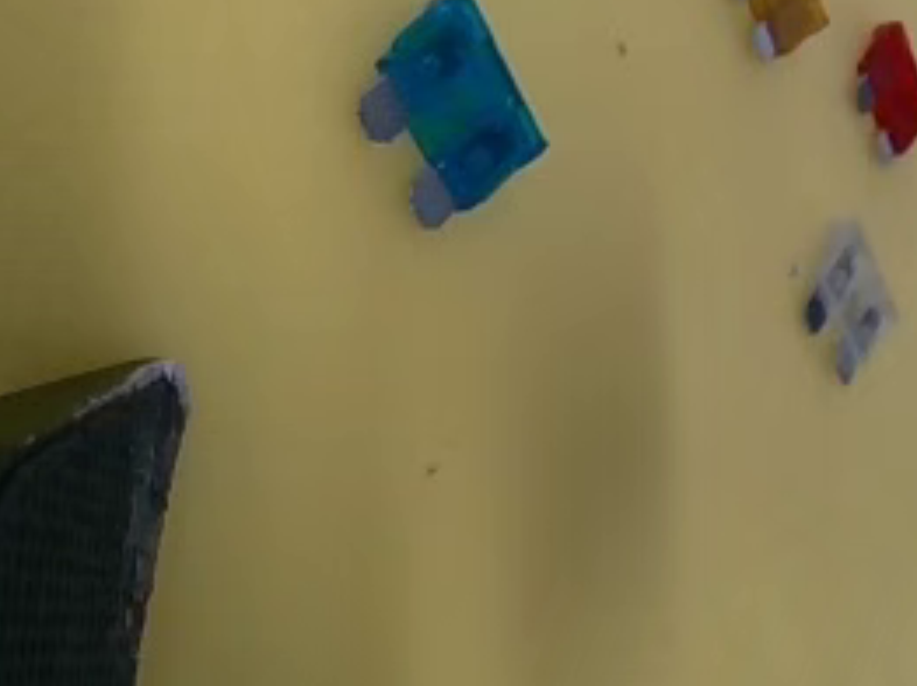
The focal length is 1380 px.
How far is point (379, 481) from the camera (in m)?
0.12
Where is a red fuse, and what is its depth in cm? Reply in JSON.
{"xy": [890, 89], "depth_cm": 21.7}
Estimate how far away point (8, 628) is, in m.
0.07
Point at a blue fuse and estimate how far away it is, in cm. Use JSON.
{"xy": [446, 89], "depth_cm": 12.9}
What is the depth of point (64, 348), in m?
0.10
